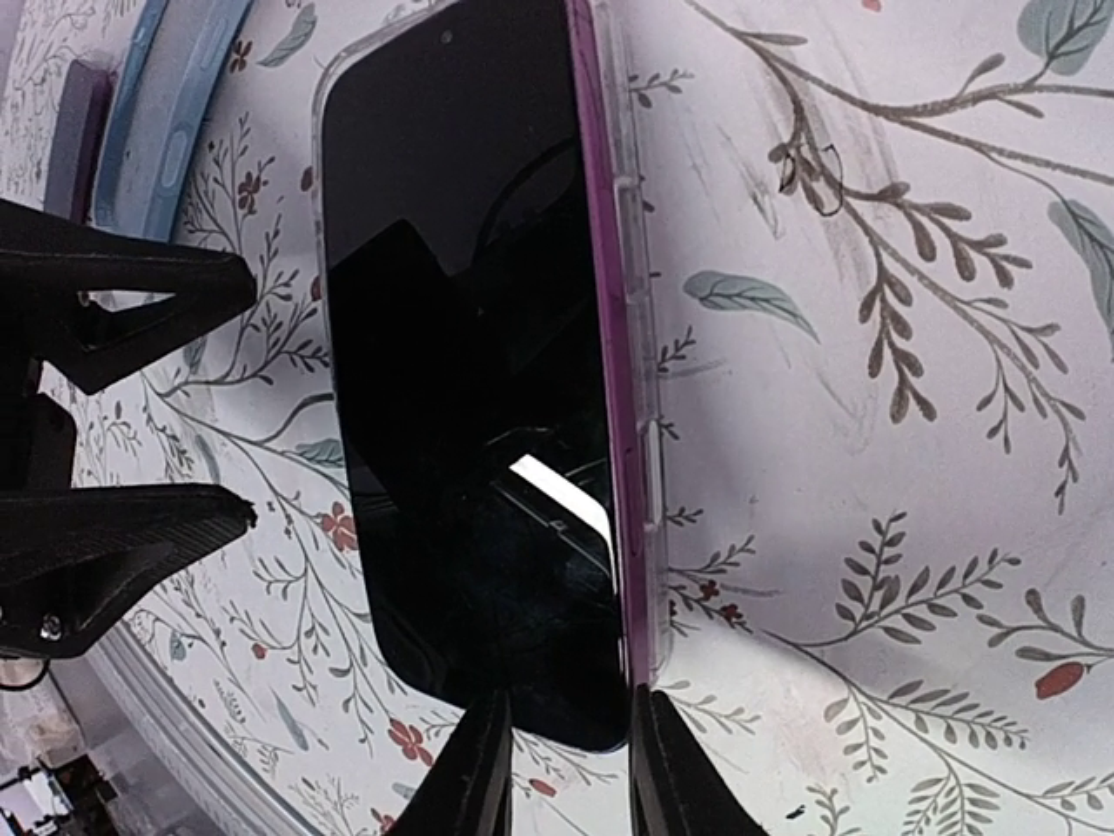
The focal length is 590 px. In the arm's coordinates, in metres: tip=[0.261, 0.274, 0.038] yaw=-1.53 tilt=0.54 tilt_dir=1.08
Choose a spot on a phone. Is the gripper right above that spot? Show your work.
Phone: pixel (477, 300)
Where the gripper would land: (602, 675)
Offset right in the picture ≈ -0.025 m
Offset up in the picture ≈ 0.070 m
Picture right, in the arm's axes = (cos(yaw), sin(yaw)) = (cos(-1.53), sin(-1.53)) = (0.041, -0.999)
Picture up, in the arm's axes = (-sin(yaw), cos(yaw)) = (0.999, 0.041)
Move = offset right * picture right + offset up * picture up = -0.025 * (0.041, -0.999) + 0.070 * (0.999, 0.041) = (0.069, 0.028) m
New position = tip + move = (0.261, 0.274) + (0.069, 0.028) = (0.330, 0.302) m
Length of the move = sqrt(0.069^2 + 0.028^2) = 0.074 m
Lined up (within 0.02 m)? 0.074 >= 0.02, so no
